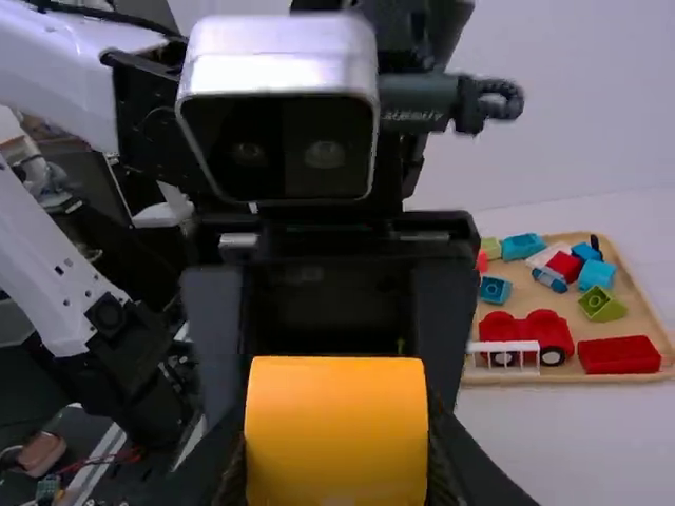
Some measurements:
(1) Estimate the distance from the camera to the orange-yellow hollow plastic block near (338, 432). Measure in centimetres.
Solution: roughly 7.2 centimeters
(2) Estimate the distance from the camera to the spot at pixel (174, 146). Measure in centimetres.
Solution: roughly 19.5 centimeters
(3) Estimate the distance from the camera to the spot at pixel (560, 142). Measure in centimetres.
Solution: roughly 66.5 centimeters
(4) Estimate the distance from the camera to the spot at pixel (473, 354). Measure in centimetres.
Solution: roughly 44.5 centimeters
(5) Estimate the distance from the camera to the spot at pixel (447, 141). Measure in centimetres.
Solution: roughly 69.8 centimeters
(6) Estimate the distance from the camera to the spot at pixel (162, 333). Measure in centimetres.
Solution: roughly 41.4 centimeters
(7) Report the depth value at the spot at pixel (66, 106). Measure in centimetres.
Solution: roughly 20.4 centimeters
